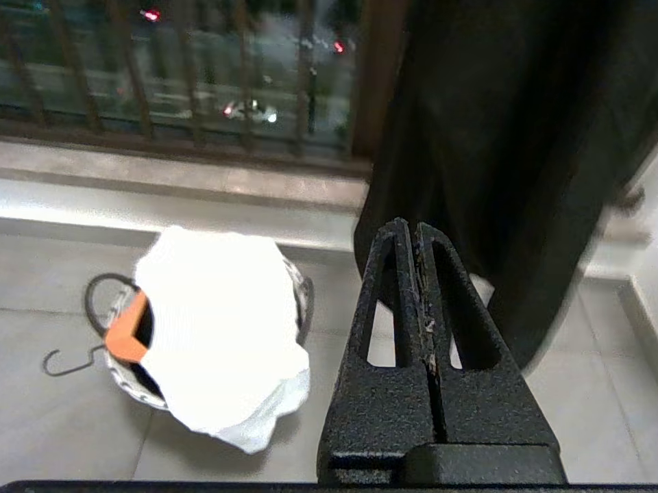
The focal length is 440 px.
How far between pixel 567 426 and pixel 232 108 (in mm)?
1174

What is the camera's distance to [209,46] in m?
1.01

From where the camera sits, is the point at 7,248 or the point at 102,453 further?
the point at 7,248

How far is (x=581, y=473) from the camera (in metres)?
1.01

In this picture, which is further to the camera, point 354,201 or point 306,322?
point 354,201

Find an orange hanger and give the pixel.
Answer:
(127, 328)

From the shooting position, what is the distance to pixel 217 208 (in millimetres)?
1241

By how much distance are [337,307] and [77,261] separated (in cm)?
73.7

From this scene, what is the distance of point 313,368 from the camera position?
3.790 feet

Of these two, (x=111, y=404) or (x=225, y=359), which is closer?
(x=225, y=359)

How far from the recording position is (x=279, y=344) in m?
0.82

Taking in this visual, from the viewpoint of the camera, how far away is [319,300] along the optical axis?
127.9 centimetres

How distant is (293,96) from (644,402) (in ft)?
4.09

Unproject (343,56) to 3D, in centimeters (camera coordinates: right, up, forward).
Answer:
(3.5, 42.9, 100.7)

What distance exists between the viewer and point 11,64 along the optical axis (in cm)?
106.2

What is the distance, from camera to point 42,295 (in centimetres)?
124.6

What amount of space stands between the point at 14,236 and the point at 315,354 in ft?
3.04

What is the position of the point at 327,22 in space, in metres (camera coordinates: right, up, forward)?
(0.000, 0.475, 0.950)
